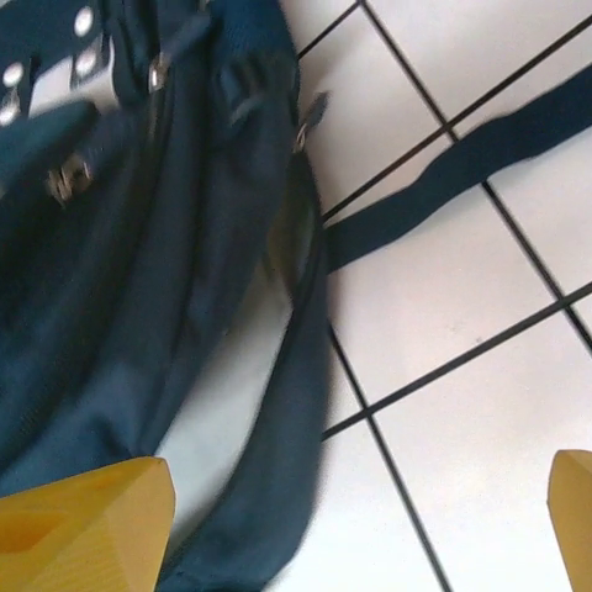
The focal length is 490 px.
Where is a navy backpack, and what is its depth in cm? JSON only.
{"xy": [141, 239], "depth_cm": 21.1}
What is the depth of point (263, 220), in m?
0.225
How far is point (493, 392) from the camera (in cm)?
20.4
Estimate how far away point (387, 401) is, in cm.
22.6
